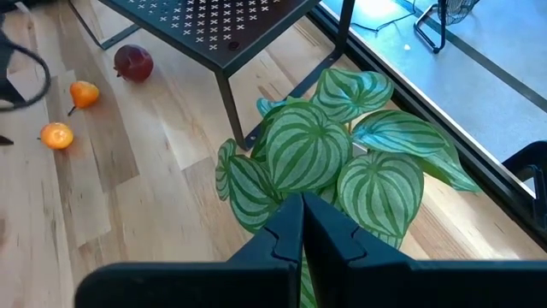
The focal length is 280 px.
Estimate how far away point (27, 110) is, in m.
0.38
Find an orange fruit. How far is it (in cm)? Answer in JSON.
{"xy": [55, 133], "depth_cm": 33.0}
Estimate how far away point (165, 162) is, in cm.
33.0
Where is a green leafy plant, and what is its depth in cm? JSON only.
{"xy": [302, 161], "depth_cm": 18.1}
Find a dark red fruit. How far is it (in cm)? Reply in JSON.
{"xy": [133, 63], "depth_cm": 37.2}
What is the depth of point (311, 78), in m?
0.39
